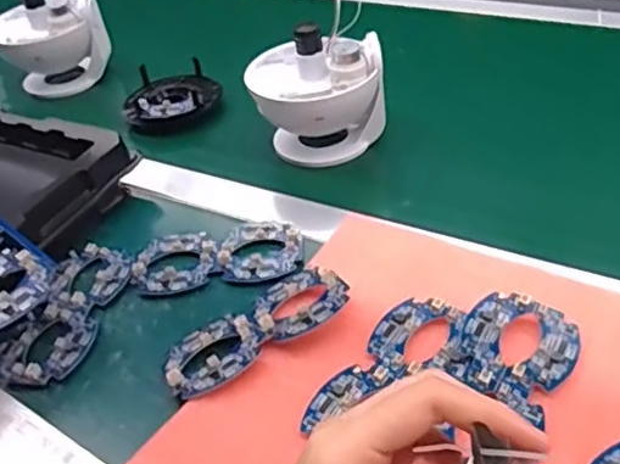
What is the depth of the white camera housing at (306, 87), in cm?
62.2
